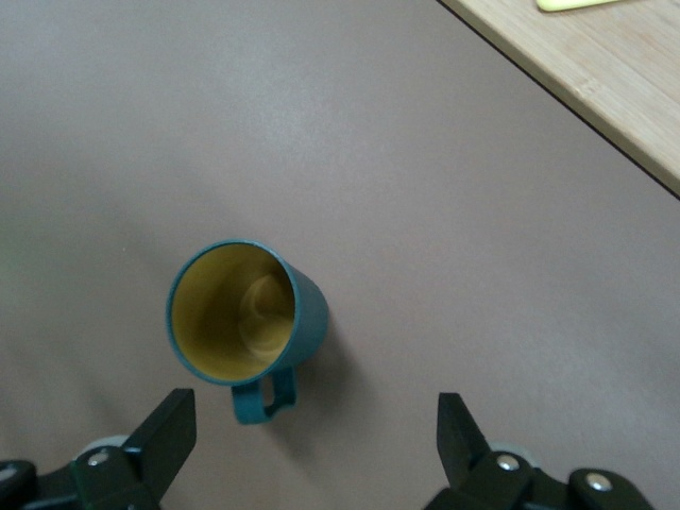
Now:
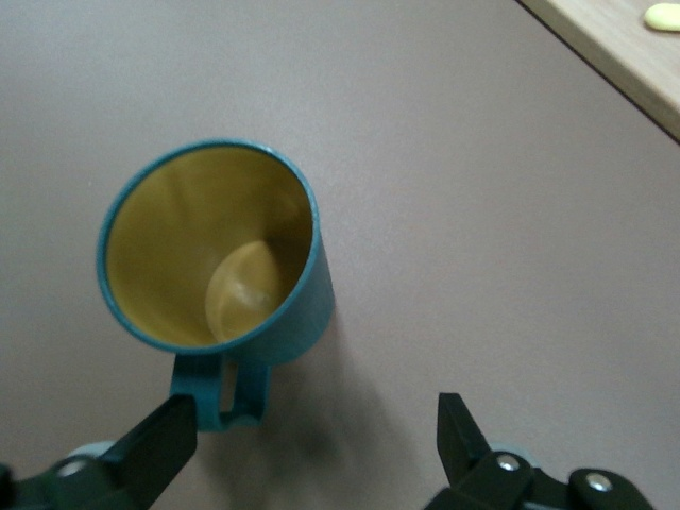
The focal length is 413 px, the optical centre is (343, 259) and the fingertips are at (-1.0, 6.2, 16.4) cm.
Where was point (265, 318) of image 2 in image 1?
[282, 343]
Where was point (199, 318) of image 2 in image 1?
[234, 341]
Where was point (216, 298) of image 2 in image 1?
[242, 323]
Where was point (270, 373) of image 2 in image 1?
[294, 370]
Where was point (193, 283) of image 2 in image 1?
[228, 319]
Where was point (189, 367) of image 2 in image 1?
[241, 389]
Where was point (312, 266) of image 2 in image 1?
[301, 305]
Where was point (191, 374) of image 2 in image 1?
[243, 393]
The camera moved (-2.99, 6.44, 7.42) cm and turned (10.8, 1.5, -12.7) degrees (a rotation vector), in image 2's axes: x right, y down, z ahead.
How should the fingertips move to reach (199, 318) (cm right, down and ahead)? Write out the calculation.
Match in image 1: (234, 341)
Lens distortion: small
Without the rotation = (234, 341) rotated by (-10.8, -1.5, 12.7) degrees = (191, 397)
Disparity in y = 397 - 318 = 79 px
Pixels from centre = 397 - 259 = 138 px
Depth = (focal length * move down - pixels from centre * move ahead) / disparity = (413 * 6.44 - 138 * 7.42) / 79 = (2659.72 - 1023.96) / 79 = 1635.76 / 79 = 20.7 cm
Right of the camera = (x - centre x) * depth / focal length = (199 - 343) * 20.7 / 413 = -7.2 cm
Down from the camera = (y - centre y) * depth / focal length = (318 - 259) * 20.7 / 413 = 3.0 cm
Offset = (right, down, depth) - fingertips = (-7.2, 3.0, 20.7) - (-1.0, 6.2, 16.4) = (-6.2, -3.2, 4.3) cm
Is that point where the fingertips would close? no
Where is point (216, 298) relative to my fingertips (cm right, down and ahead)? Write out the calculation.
Match in image 1: (242, 323)
Lens distortion: small
Without the rotation = (242, 323) rotated by (-10.8, -1.5, 12.7) degrees = (205, 379)
Disparity in y = 379 - 298 = 81 px
Pixels from centre = 379 - 259 = 120 px
Depth = (focal length * move down - pixels from centre * move ahead) / disparity = (413 * 6.44 - 120 * 7.42) / 81 = (2659.72 - 890.4) / 81 = 1769.32 / 81 = 21.8 cm
Right of the camera = (x - centre x) * depth / focal length = (216 - 343) * 21.8 / 413 = -6.7 cm
Down from the camera = (y - centre y) * depth / focal length = (298 - 259) * 21.8 / 413 = 2.1 cm
Offset = (right, down, depth) - fingertips = (-6.7, 2.1, 21.8) - (-1.0, 6.2, 16.4) = (-5.7, -4.1, 5.4) cm
Is that point where the fingertips would close? no
